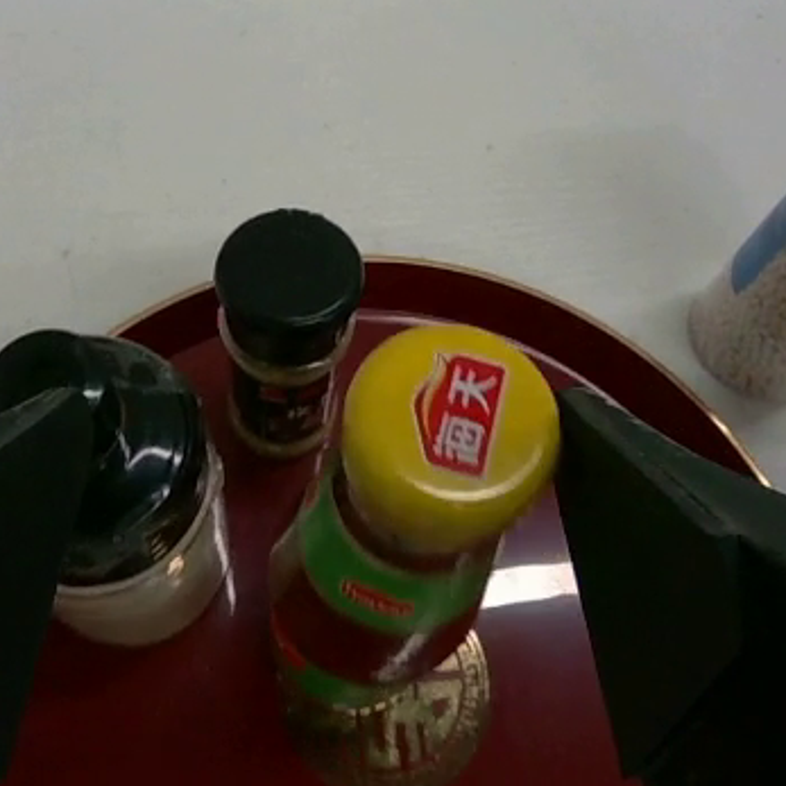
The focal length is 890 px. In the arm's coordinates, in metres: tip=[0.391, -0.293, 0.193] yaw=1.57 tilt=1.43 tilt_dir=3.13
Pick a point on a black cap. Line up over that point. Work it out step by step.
Black cap: pixel (286, 270)
Where the gripper would land: (285, 543)
Gap right in the picture ≈ -0.003 m
Gap up in the picture ≈ 0.071 m
Picture right, in the arm's axes = (cos(yaw), sin(yaw)) = (cos(1.57), sin(1.57)) = (0.001, 1.000)
Picture up, in the arm's axes = (-sin(yaw), cos(yaw)) = (-1.000, 0.001)
Move = gap right × picture right + gap up × picture up = -0.003 × (0.001, 1.000) + 0.071 × (-1.000, 0.001) = (-0.071, -0.003) m
New position = tip + move = (0.391, -0.293) + (-0.071, -0.003) = (0.320, -0.296) m
Length of the move = √((-0.071)² + (-0.003)²) = 0.071 m
Already lined up (within 0.02 m)? 0.071 ≥ 0.02, so no
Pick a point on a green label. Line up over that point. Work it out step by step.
Green label: pixel (388, 599)
Where the gripper would land: (285, 543)
Gap right in the picture ≈ 0.016 m
Gap up in the picture ≈ -0.024 m
Picture right, in the arm's axes = (cos(yaw), sin(yaw)) = (cos(1.57), sin(1.57)) = (0.001, 1.000)
Picture up, in the arm's axes = (-sin(yaw), cos(yaw)) = (-1.000, 0.001)
Move = gap right × picture right + gap up × picture up = 0.016 × (0.001, 1.000) + (-0.024) × (-1.000, 0.001) = (0.024, 0.016) m
New position = tip + move = (0.391, -0.293) + (0.024, 0.016) = (0.415, -0.277) m
Length of the move = √(0.024² + 0.016²) = 0.029 m
Already lined up (within 0.02 m)? 0.029 ≥ 0.02, so no
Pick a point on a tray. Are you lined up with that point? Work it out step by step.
Tray: pixel (161, 739)
Where the gripper would land: (285, 543)
Gap right in the picture ≈ -0.032 m
Gap up in the picture ≈ -0.034 m
Picture right, in the arm's axes = (cos(yaw), sin(yaw)) = (cos(1.57), sin(1.57)) = (0.001, 1.000)
Picture up, in the arm's axes = (-sin(yaw), cos(yaw)) = (-1.000, 0.001)
Move = gap right × picture right + gap up × picture up = -0.032 × (0.001, 1.000) + (-0.034) × (-1.000, 0.001) = (0.034, -0.032) m
New position = tip + move = (0.391, -0.293) + (0.034, -0.032) = (0.425, -0.325) m
Length of the move = √(0.034² + (-0.032)²) = 0.047 m
Lined up (within 0.02 m)? 0.047 ≥ 0.02, so no
